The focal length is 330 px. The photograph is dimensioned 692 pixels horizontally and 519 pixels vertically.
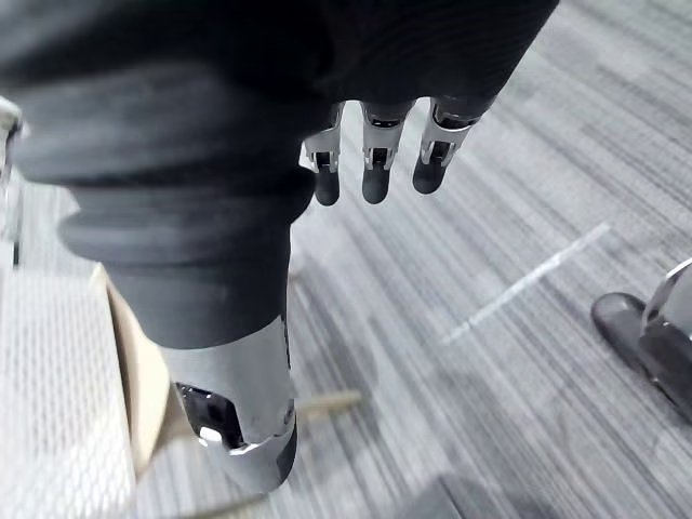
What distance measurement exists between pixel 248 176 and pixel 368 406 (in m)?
0.708

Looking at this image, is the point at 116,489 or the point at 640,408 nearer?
the point at 116,489

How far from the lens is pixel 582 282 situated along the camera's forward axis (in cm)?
50.7

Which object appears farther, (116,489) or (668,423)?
(668,423)

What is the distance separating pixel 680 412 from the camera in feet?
1.375

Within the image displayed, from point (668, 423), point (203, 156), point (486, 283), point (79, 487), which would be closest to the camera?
point (203, 156)

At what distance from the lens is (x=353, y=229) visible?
78.6cm

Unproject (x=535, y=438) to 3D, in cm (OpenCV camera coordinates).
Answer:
(30.9, 26.1, 51.1)

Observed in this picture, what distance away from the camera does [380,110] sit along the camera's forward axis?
0.106m

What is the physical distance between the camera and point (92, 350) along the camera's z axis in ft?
1.480

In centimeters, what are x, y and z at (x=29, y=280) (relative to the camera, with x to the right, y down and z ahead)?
(-43.9, 1.3, 46.3)

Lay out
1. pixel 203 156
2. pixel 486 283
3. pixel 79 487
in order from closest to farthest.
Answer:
pixel 203 156 < pixel 79 487 < pixel 486 283

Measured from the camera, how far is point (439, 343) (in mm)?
622

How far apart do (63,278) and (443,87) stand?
2.032 ft

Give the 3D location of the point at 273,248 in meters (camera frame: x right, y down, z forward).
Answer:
(-0.013, -0.005, 0.065)

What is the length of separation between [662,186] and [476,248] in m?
0.267

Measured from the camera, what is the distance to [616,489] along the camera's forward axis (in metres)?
0.446

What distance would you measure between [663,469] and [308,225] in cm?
78.4

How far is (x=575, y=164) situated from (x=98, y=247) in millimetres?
672

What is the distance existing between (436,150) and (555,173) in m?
0.544

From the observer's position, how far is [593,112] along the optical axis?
1.764 ft

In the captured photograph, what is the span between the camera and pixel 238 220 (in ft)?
0.189

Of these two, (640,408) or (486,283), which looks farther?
(486,283)
